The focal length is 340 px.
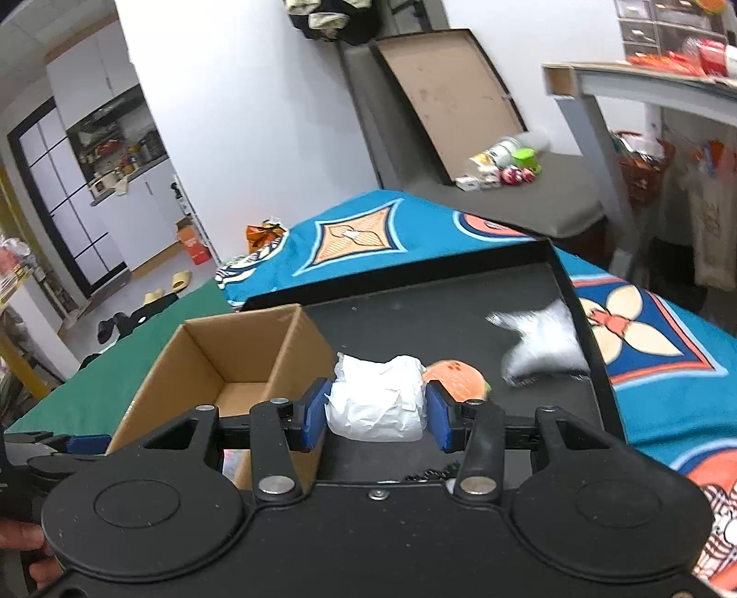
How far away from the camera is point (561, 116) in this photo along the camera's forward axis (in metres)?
0.681

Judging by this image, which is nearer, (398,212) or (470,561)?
(470,561)

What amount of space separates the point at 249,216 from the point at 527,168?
1192mm

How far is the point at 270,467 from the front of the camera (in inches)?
2.42

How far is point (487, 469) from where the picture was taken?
2.40 inches

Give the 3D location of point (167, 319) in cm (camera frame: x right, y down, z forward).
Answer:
(-39.5, 2.9, 56.0)

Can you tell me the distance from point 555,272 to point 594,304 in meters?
0.058

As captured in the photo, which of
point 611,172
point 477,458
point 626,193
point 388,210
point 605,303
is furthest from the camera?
point 388,210

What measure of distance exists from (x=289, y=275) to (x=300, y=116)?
1.165 meters

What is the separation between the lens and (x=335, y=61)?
1.295 metres

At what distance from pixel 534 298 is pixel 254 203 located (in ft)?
4.521

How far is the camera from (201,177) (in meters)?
1.257

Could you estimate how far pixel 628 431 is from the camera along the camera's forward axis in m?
0.194

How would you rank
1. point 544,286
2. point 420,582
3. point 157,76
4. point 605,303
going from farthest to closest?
point 157,76, point 544,286, point 605,303, point 420,582

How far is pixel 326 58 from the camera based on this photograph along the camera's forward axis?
4.166 ft

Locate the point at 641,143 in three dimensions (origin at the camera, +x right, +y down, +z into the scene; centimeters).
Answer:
(51.1, -31.1, 46.7)

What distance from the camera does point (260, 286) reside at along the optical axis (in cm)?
53.2

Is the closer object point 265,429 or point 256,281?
point 265,429

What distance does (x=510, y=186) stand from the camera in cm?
63.5

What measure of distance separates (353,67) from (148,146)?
2.303m

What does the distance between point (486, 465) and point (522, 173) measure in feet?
2.304

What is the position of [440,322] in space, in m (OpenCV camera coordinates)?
(0.062, 0.019, 0.341)

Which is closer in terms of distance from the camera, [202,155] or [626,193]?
[626,193]
